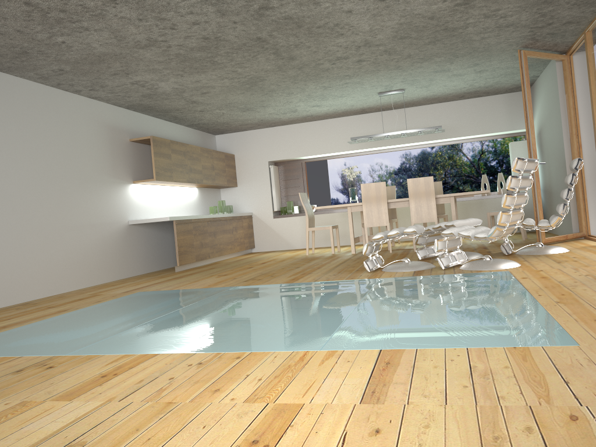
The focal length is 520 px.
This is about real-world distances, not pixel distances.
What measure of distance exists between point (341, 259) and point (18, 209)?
156 inches

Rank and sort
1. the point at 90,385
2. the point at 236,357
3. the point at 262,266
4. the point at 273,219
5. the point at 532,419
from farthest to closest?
the point at 273,219 → the point at 262,266 → the point at 236,357 → the point at 90,385 → the point at 532,419

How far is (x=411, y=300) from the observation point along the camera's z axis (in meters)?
3.51

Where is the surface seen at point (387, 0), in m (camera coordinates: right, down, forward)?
(0.79, -1.82, 4.51)

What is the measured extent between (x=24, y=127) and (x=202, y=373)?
15.2 feet

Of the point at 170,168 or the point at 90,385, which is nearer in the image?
the point at 90,385

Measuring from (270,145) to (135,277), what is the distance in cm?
414

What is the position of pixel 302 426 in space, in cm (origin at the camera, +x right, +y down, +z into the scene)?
(2, 67, 157)

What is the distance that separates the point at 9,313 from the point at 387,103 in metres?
6.62

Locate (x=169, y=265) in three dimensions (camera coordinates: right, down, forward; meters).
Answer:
(-2.09, 0.93, 8.36)

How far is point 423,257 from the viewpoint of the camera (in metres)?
5.93

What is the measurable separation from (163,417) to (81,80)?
522 centimetres

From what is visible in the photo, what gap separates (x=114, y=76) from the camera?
235 inches

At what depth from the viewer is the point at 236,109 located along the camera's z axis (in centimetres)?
835

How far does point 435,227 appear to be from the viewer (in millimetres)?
5730

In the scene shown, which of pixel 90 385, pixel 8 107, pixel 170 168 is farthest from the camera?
pixel 170 168

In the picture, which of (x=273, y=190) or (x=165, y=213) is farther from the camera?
(x=273, y=190)

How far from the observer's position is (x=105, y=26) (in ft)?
14.8

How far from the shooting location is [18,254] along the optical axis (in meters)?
5.46

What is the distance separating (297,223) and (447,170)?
3049 mm

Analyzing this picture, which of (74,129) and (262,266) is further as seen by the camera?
(262,266)

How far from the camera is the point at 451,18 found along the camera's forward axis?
5119 mm

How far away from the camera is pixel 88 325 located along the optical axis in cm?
371
